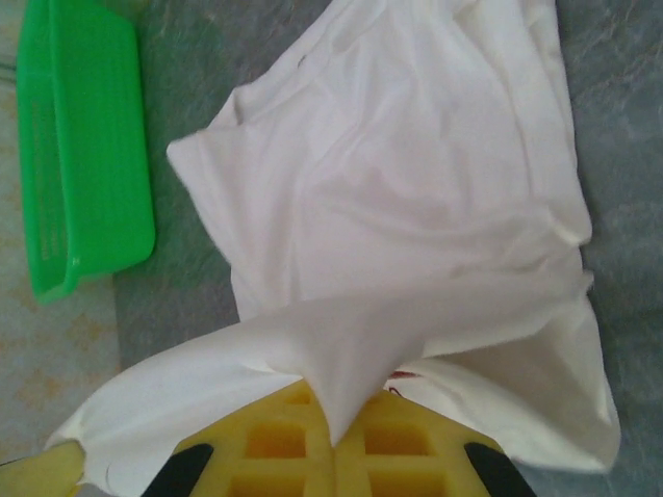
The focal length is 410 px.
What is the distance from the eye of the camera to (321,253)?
248 mm

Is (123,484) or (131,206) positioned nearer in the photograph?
(123,484)

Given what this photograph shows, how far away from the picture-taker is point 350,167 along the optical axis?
241mm

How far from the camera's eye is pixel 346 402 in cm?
7.5

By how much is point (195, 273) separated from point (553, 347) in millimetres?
341

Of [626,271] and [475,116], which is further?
[475,116]

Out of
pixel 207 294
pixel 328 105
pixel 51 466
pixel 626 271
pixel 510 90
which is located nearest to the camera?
pixel 626 271

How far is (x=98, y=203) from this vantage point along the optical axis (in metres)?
0.42

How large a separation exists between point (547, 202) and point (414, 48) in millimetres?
111

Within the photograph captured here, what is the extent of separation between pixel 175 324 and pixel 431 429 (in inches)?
17.21

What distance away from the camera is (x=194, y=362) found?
0.449 ft

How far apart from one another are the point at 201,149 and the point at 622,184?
0.840 ft

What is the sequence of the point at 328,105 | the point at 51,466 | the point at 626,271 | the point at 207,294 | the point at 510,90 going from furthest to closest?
the point at 207,294 > the point at 328,105 > the point at 51,466 > the point at 510,90 > the point at 626,271

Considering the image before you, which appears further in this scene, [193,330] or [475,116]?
[193,330]

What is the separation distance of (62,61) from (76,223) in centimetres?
16.8

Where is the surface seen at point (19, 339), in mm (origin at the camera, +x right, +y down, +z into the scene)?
(-445, 130, 581)

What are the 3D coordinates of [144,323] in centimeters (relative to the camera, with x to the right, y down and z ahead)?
(-24.4, 9.8, 53.1)

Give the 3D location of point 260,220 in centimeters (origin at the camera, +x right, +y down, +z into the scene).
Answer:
(-4.9, -1.9, 28.2)

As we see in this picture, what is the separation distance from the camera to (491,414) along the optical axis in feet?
0.54

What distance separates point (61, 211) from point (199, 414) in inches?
23.17

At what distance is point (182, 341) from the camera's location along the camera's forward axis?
0.44m

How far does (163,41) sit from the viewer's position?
0.46 m

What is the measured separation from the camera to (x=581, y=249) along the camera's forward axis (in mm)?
165
